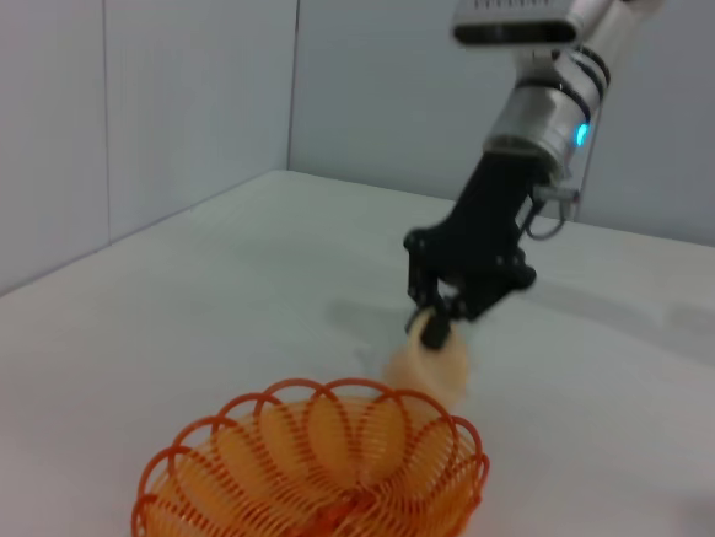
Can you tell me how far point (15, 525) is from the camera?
1.282 feet

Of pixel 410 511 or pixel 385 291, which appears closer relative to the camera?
pixel 410 511

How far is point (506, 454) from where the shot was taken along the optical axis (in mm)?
489

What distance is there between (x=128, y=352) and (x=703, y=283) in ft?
1.970

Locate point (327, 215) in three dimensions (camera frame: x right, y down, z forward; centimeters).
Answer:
(-3.5, -6.2, 87.0)

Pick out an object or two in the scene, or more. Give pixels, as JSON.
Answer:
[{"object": "pastry", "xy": [434, 366]}]

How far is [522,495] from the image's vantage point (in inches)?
17.87

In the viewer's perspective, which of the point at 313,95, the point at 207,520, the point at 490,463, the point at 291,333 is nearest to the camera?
the point at 207,520

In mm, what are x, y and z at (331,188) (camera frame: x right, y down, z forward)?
(-34, -104, 974)

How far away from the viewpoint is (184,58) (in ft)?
2.496

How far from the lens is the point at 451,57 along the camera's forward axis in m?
0.954

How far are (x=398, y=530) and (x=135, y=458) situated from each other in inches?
6.34

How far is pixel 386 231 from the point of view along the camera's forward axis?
2.760ft

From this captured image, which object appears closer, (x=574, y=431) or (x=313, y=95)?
(x=574, y=431)

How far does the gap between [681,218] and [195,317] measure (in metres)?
0.643

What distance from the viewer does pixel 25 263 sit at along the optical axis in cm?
61.2

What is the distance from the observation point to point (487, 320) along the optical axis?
0.665 m

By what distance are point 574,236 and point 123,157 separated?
0.530 meters
